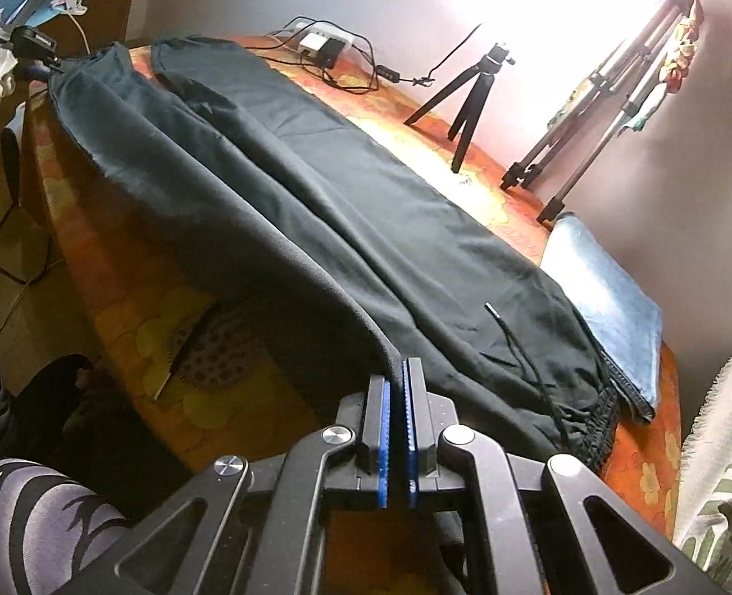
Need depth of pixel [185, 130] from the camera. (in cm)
Approximately 28.2 centimetres.
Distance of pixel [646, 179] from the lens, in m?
It's 0.423 metres away.
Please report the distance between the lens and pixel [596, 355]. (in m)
Estimated at 0.304 metres.
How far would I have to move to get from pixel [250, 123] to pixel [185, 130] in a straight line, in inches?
The distance is about 2.7 inches.
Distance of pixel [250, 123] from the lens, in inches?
I'd estimate 12.0 inches.
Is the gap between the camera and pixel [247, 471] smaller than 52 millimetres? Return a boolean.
False
